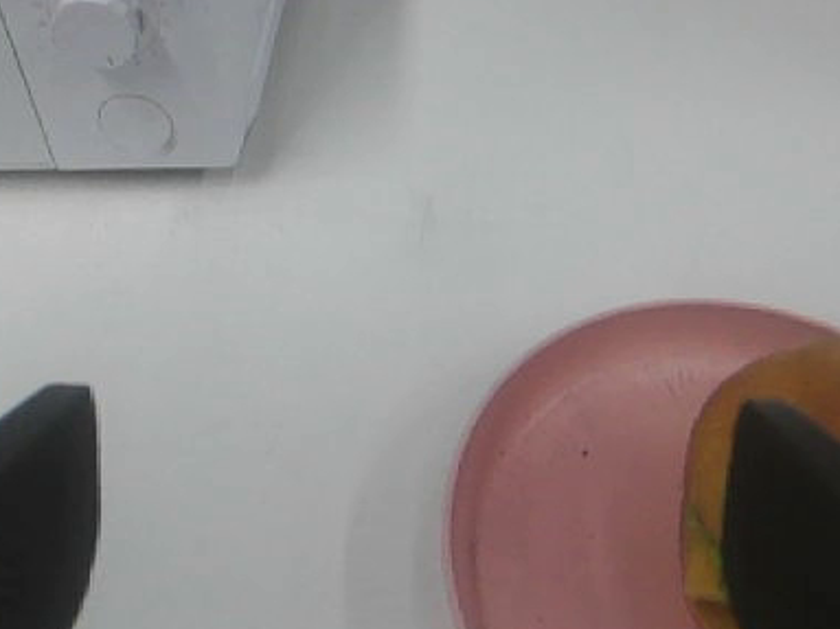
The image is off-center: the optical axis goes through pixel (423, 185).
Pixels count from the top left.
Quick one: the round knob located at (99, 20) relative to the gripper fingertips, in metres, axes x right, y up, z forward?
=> (-0.144, 0.109, 0.356)
